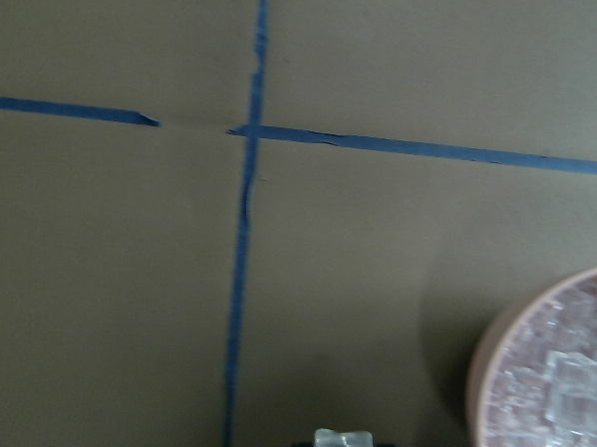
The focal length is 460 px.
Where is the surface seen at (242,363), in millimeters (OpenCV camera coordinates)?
(-44, 112, 367)

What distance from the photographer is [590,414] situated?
0.991ft

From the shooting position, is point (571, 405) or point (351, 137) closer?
point (571, 405)

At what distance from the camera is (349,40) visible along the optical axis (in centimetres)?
36.6

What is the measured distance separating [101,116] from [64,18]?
0.278ft

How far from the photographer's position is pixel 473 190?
365 millimetres

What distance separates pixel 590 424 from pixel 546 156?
19.7cm

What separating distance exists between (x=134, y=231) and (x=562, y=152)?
0.347m

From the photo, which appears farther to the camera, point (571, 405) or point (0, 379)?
point (0, 379)

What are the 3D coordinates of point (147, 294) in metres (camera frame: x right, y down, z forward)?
(-0.120, 0.056, 0.368)

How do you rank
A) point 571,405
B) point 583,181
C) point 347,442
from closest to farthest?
point 347,442
point 571,405
point 583,181

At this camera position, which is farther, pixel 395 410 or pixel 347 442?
pixel 395 410

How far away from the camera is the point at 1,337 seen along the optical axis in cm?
37.0

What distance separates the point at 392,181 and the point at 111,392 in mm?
280

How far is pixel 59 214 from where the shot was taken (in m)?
0.369

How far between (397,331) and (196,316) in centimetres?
15.9

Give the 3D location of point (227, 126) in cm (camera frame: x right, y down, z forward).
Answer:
(-5.6, -7.7, 36.7)

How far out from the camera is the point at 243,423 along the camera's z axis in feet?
1.202

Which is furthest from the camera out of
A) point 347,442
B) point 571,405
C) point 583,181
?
point 583,181

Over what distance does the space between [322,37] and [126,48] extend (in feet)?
0.513

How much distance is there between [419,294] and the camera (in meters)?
0.365

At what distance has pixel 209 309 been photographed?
367mm

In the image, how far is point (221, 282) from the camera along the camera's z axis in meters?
0.367
